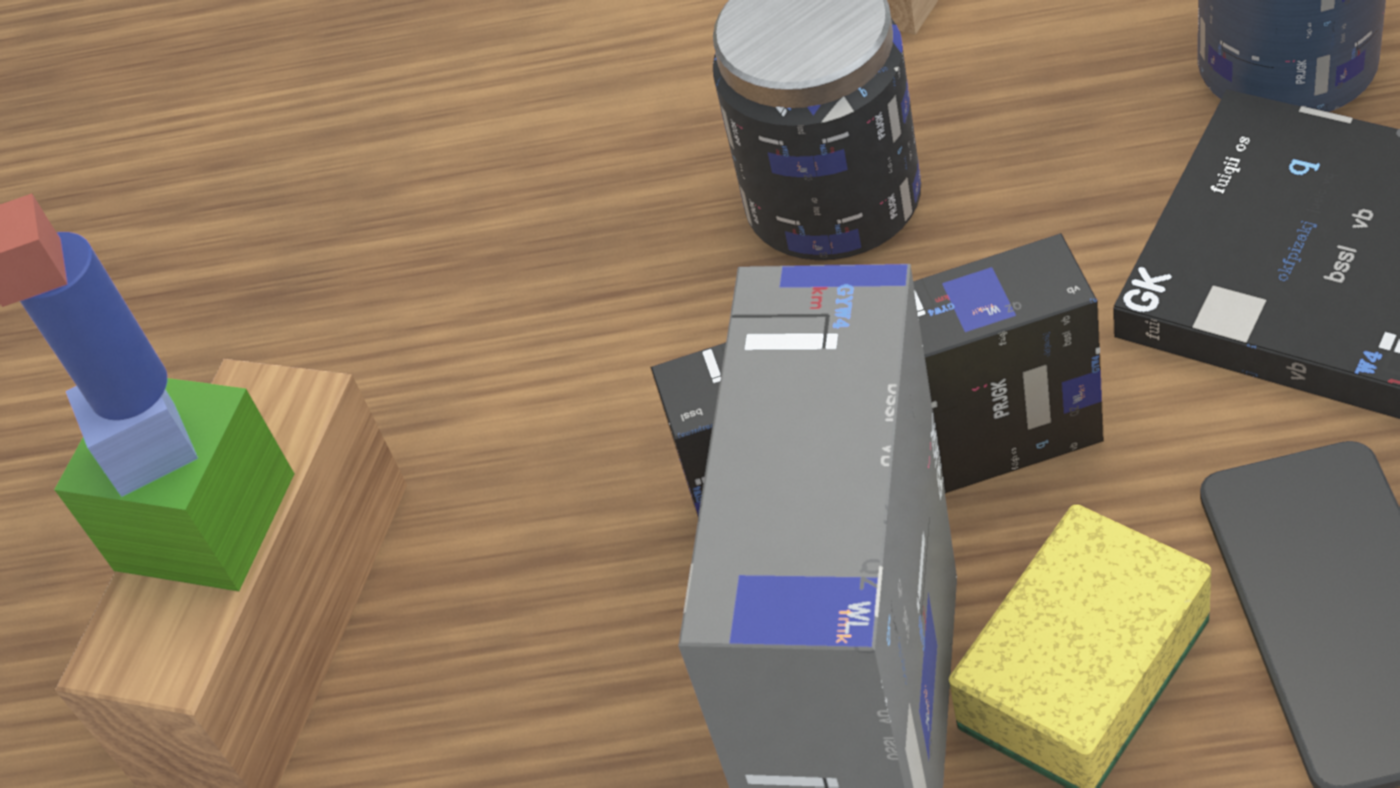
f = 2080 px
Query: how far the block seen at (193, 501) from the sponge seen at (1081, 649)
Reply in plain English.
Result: The block seen at (193, 501) and the sponge seen at (1081, 649) are 0.327 metres apart.
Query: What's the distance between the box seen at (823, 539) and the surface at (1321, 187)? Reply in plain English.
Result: The distance of the box seen at (823, 539) from the surface at (1321, 187) is about 0.381 metres.
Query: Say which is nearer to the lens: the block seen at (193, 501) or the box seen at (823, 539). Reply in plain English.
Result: From the camera's viewpoint, the closer of the block seen at (193, 501) and the box seen at (823, 539) is the box.
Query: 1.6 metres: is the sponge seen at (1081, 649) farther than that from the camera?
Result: no
